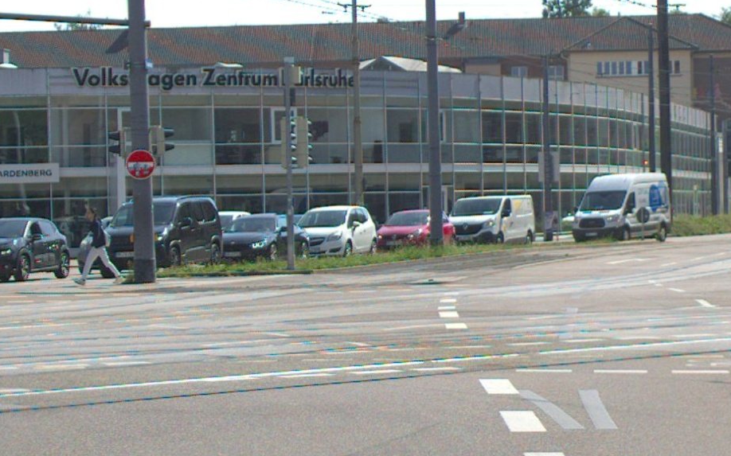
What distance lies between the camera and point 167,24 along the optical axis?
183 feet

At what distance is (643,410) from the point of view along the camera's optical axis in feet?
67.0

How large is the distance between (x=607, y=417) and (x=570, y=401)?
1069 millimetres

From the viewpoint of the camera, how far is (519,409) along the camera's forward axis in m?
20.4

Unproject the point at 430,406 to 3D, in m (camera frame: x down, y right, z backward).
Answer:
(1.34, 0.49, -20.62)

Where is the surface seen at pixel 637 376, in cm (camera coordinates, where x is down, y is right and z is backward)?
(127, 234, -2347)

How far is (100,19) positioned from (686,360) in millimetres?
32356

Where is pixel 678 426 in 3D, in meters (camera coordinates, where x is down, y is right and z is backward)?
(1.39, 2.20, -19.22)

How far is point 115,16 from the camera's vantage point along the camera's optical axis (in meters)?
56.1

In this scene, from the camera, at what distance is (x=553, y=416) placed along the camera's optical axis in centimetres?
1993

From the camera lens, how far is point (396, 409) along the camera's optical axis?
66.9 feet

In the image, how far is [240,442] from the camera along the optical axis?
17980mm

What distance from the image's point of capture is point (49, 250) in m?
62.8

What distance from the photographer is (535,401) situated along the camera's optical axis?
21.0 m

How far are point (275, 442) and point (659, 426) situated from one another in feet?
9.62
